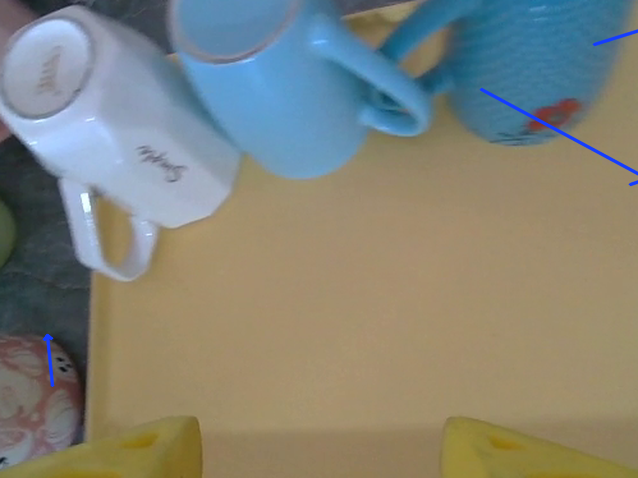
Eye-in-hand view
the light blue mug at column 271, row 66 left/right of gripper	Left
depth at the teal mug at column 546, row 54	19.2 cm
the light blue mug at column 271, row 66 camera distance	19.6 cm
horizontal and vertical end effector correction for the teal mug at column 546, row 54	Right by 8.7 cm, up by 5.8 cm
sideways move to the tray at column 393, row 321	Right by 3.7 cm
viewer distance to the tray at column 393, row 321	26.0 cm
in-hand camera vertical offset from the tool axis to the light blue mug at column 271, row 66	Up by 5.3 cm
